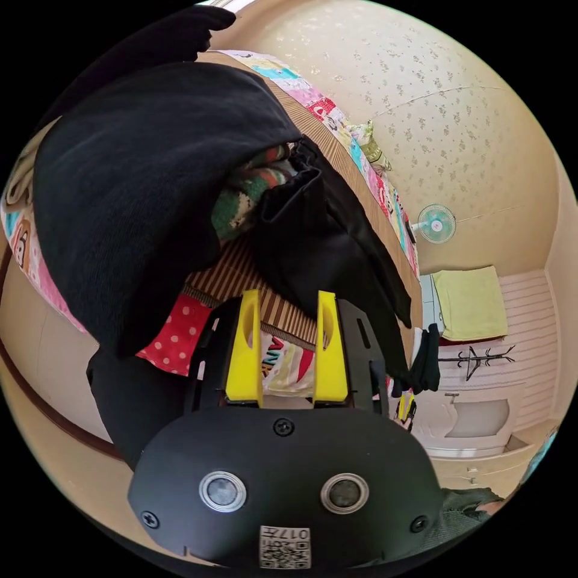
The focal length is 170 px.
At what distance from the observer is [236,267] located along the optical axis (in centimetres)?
22.9

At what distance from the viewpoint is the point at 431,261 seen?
1.988 metres

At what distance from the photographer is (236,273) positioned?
0.227 meters

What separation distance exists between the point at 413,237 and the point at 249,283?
1878mm

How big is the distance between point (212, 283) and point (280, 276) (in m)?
0.100

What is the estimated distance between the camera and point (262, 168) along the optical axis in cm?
18.6

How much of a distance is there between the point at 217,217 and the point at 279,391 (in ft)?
0.951

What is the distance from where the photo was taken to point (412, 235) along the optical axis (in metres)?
1.434

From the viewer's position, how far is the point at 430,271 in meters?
2.157

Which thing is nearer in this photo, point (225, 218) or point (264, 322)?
point (225, 218)

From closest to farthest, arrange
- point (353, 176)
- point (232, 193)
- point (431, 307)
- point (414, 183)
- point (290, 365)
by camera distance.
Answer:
point (232, 193) → point (290, 365) → point (353, 176) → point (414, 183) → point (431, 307)

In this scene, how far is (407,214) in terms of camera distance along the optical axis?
5.202ft

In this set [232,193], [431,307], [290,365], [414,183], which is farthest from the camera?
[431,307]

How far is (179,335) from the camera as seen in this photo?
0.559ft

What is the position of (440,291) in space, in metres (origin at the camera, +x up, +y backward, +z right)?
(0.055, -1.924, 2.177)

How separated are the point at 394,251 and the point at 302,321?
87.4 centimetres

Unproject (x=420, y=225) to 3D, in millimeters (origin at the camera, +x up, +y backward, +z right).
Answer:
(731, -1389, 1351)

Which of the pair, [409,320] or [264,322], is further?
[409,320]

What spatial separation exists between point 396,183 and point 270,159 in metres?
1.838

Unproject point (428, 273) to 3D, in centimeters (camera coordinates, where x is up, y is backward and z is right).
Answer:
(34.8, -218.9, 220.0)

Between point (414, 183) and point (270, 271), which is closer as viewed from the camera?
point (270, 271)

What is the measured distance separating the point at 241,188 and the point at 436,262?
288.8 cm

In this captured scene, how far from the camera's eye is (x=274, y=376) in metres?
0.263
